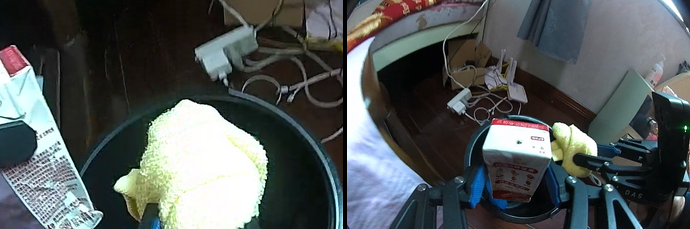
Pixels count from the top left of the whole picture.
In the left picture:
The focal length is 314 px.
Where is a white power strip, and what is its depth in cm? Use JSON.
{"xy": [226, 51], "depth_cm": 64.0}
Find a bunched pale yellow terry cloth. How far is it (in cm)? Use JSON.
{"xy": [198, 174], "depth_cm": 10.8}
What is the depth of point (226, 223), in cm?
9.8
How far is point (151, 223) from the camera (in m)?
0.101
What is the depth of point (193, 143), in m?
0.118
